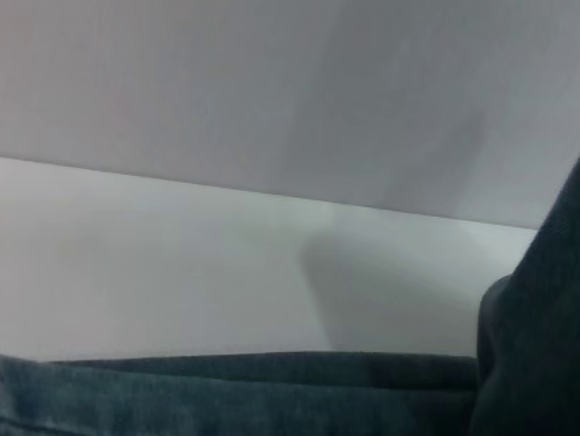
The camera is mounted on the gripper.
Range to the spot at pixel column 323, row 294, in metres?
0.332
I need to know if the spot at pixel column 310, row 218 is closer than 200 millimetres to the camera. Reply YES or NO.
NO
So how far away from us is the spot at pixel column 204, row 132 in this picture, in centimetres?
33.5
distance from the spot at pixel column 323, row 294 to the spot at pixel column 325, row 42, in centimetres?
9.9
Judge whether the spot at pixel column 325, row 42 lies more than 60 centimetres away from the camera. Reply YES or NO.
NO
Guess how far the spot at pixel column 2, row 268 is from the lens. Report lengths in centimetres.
27.6
